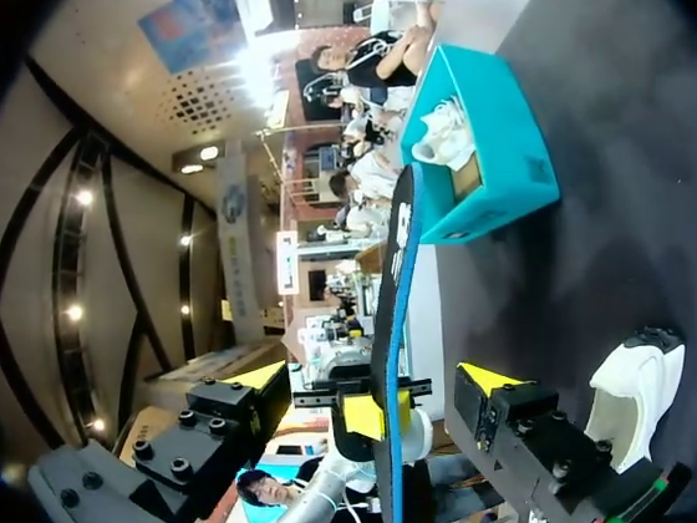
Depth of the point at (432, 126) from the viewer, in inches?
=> 19.3
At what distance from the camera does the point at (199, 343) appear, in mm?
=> 6265
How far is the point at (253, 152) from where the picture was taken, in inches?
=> 237.7
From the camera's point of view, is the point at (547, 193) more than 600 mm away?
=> No
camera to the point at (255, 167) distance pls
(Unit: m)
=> 6.279
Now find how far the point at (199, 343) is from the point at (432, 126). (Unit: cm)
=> 768.5
